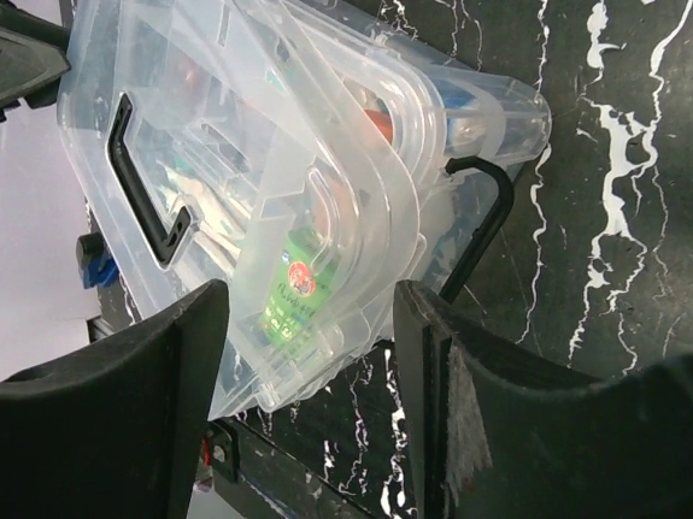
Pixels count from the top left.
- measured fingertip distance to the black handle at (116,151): 18.9 centimetres
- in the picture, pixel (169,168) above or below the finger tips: above
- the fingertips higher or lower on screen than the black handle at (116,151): lower
